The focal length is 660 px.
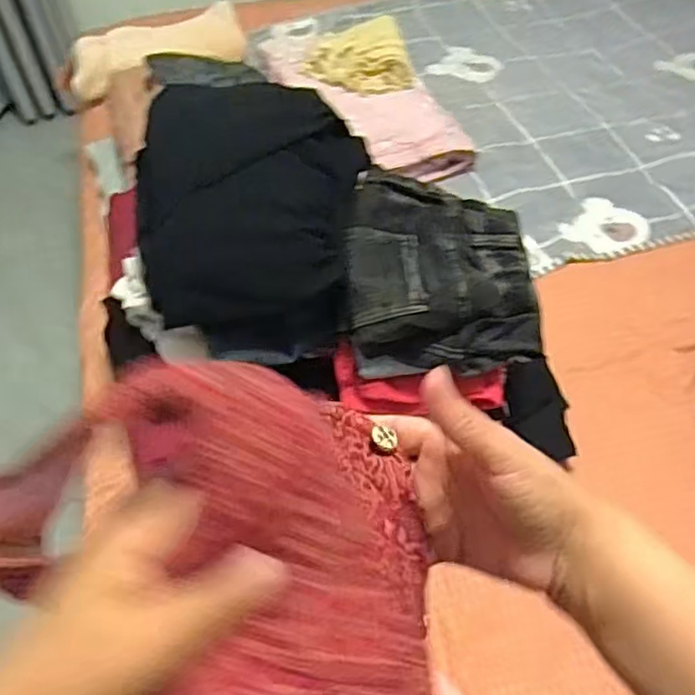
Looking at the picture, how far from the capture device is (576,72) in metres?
1.58

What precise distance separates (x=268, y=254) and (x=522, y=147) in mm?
851

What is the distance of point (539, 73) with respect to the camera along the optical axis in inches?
61.87

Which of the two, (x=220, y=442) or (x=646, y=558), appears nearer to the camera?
(x=220, y=442)

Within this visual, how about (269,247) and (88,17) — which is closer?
(269,247)

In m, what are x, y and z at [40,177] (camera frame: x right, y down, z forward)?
(-1.043, -0.579, 2.233)

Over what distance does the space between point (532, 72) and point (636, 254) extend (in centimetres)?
62.7

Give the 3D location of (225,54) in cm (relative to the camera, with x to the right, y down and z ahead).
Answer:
(-27.0, -65.1, 145.8)

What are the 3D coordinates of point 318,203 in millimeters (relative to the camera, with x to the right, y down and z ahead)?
(-35, -172, 783)

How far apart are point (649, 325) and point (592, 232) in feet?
0.69

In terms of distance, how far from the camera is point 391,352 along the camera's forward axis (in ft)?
2.47

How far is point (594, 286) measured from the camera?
1.14 m

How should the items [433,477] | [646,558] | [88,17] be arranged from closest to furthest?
1. [646,558]
2. [433,477]
3. [88,17]

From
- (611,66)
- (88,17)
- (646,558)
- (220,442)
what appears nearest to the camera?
(220,442)

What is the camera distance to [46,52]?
2155 millimetres

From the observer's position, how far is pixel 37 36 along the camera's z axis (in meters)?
2.12

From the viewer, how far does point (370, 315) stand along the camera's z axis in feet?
2.40

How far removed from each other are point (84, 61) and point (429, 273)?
105.2 cm

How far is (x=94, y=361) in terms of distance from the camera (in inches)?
41.33

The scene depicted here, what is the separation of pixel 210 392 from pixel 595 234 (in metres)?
1.08

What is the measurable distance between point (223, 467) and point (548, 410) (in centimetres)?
72.3

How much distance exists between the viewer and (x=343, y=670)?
0.28 metres

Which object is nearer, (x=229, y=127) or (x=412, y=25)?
(x=229, y=127)
